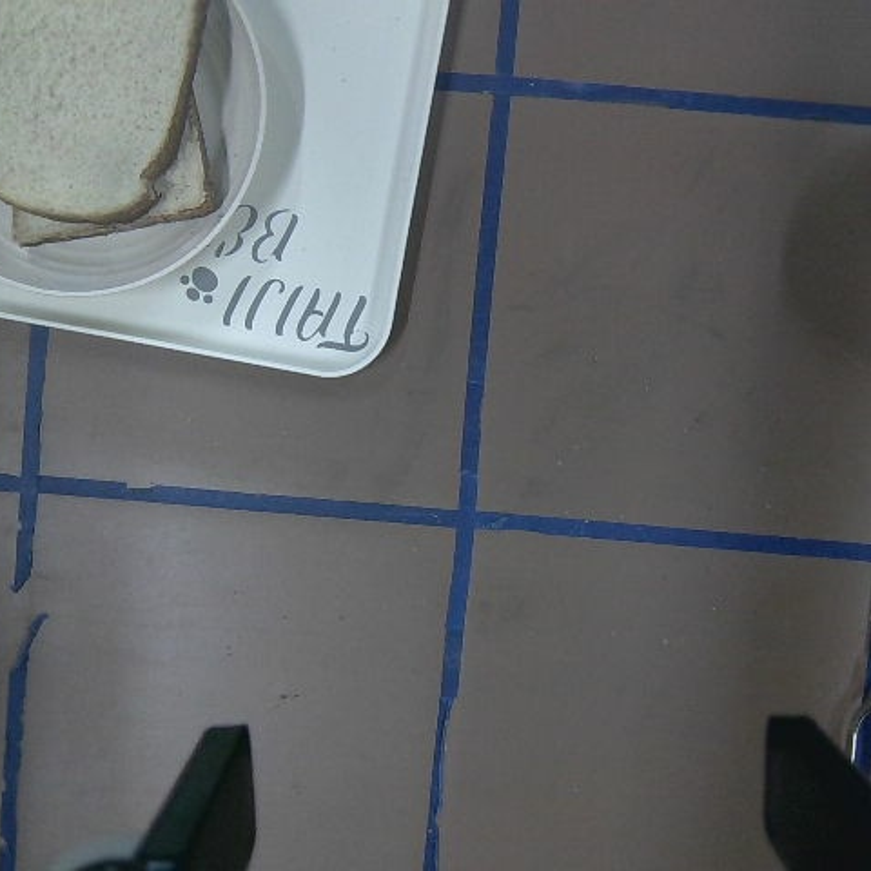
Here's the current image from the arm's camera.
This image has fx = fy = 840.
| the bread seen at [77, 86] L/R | Left |
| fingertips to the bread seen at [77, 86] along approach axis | 285 mm |
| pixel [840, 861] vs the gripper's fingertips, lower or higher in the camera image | Lower |
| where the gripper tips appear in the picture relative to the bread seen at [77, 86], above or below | Below |
